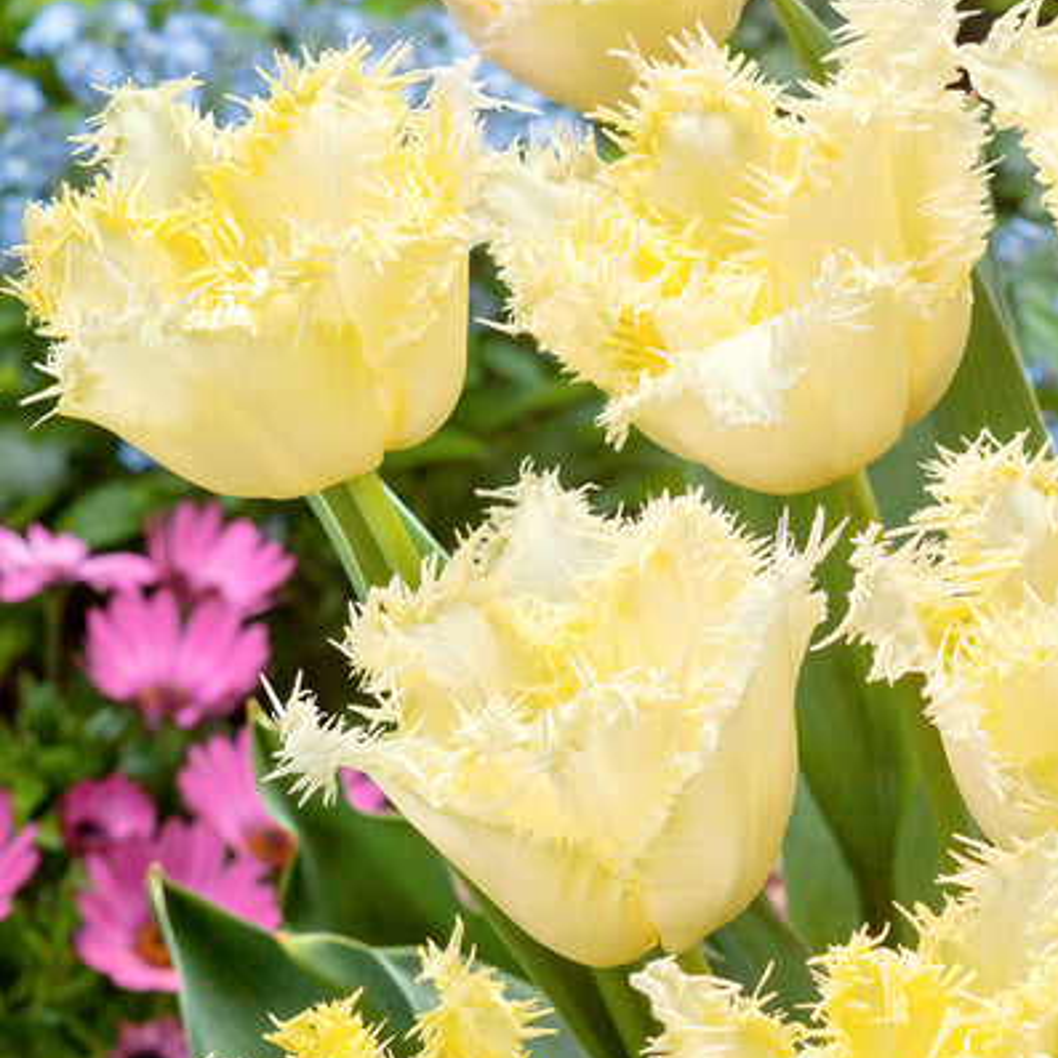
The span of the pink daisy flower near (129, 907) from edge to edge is 41 millimeters.
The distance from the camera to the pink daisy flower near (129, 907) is 743 millimeters.
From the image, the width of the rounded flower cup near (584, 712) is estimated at 67 millimeters.
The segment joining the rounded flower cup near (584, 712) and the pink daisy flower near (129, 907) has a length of 319 millimeters.
